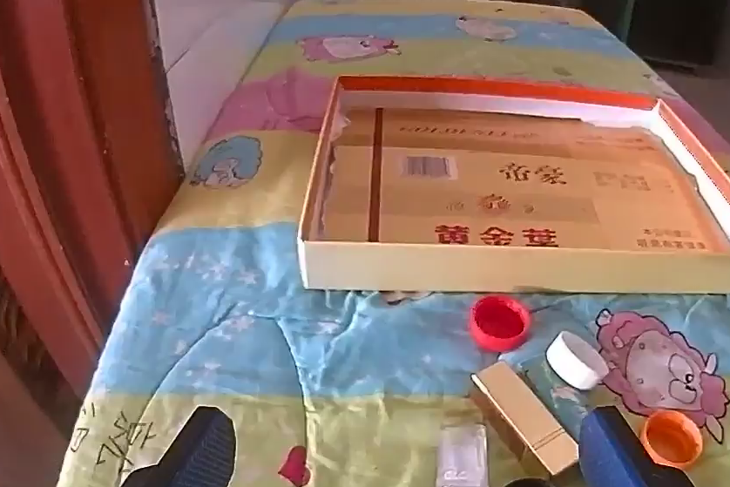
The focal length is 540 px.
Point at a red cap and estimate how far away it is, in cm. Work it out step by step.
Position in the image: (500, 323)
Edge pixels: (469, 319), (529, 330)
Apparent size = sqrt((529 - 469)^2 + (330 - 319)^2) = 61 px
Actual size: about 3.2 cm
Depth = focal length * actual size / apparent size = 540 * 3.2 / 61 = 28.3 cm
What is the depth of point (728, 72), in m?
2.170
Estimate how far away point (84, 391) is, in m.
0.441
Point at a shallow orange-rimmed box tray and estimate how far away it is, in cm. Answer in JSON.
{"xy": [471, 186], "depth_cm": 36.3}
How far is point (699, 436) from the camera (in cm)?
21.7
